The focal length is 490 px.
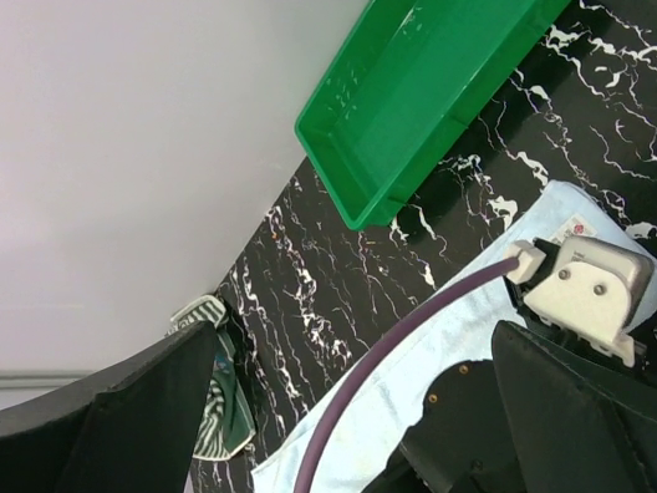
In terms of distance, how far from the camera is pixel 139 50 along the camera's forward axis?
62.3 cm

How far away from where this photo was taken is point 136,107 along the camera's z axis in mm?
676

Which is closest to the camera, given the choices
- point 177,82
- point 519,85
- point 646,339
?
point 646,339

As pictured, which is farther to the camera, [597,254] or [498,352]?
[597,254]

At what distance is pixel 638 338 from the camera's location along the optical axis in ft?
1.324

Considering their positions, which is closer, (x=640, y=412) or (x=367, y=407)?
(x=640, y=412)

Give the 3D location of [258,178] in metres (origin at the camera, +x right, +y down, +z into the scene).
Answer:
(-0.119, -0.115, 0.851)

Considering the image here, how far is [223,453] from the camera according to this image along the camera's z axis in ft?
2.885

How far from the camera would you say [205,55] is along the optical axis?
0.659 m

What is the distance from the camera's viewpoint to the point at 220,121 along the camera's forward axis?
0.740m

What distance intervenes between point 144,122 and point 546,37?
20.66 inches

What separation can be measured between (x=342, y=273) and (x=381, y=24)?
36.0 cm

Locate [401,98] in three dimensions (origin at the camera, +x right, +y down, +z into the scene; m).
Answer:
(0.102, -0.205, 0.681)

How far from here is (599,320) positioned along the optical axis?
23.4 centimetres

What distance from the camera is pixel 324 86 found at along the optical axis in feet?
2.417

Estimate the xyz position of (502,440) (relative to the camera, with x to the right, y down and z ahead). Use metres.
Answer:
(0.079, 0.088, 0.213)

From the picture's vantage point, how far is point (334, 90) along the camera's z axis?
2.447 ft

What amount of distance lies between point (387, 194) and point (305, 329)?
0.283 metres

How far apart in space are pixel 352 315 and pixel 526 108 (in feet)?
1.152

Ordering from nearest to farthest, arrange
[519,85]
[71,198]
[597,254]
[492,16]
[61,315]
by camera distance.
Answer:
[597,254], [519,85], [492,16], [71,198], [61,315]

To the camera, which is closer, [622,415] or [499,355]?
[622,415]

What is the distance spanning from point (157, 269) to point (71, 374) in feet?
1.136

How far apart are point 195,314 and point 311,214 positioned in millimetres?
364
